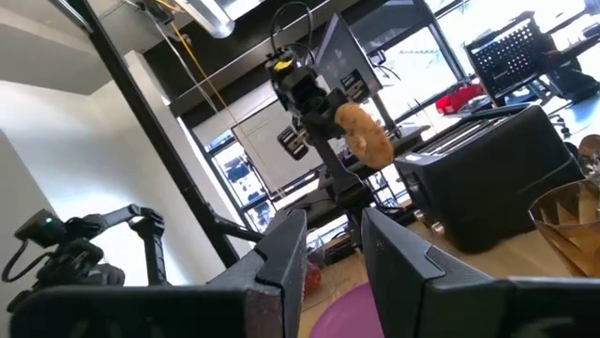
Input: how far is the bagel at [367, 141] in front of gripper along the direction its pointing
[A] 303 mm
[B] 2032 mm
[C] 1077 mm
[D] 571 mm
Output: A
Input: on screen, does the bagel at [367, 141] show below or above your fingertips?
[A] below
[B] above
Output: B
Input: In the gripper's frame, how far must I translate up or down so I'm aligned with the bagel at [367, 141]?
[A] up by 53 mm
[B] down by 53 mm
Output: B
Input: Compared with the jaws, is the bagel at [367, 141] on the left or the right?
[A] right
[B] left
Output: A
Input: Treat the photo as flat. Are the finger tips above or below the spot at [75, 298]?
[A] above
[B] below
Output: A
